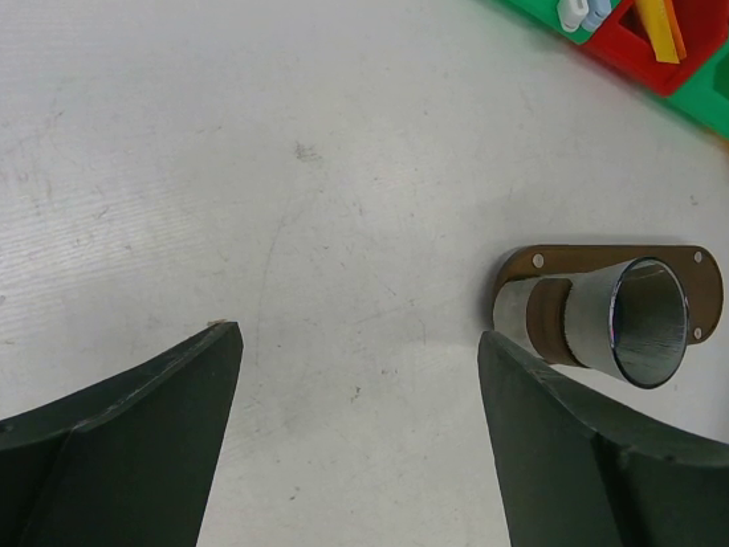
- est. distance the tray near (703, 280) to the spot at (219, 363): 21.7 in
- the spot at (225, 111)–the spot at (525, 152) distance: 10.1 in
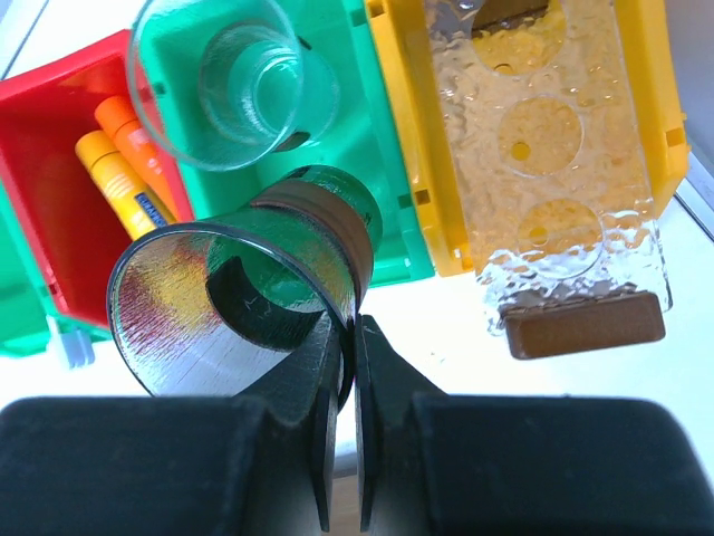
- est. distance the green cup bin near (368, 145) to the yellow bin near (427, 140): 3.4 in
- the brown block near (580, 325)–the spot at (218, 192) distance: 7.8 in
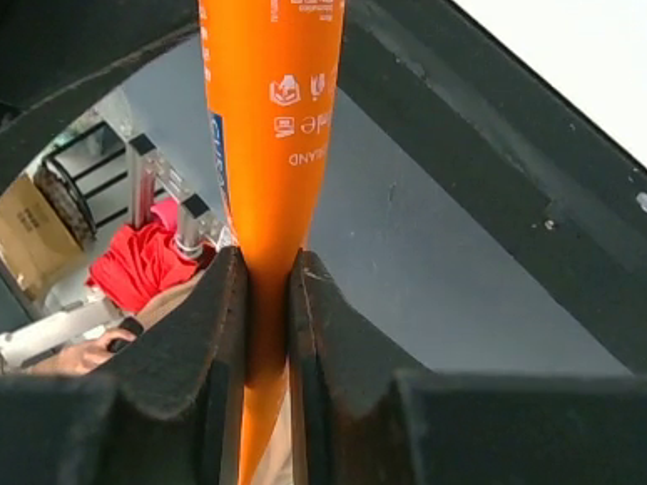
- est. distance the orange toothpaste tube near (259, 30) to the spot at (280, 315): 2.3 in
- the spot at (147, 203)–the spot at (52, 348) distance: 12.5 in
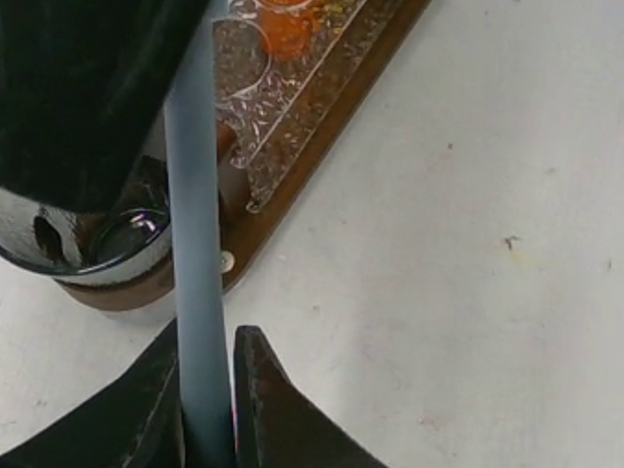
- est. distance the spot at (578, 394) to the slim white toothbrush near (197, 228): 12.1 in
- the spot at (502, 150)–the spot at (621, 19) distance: 4.3 in
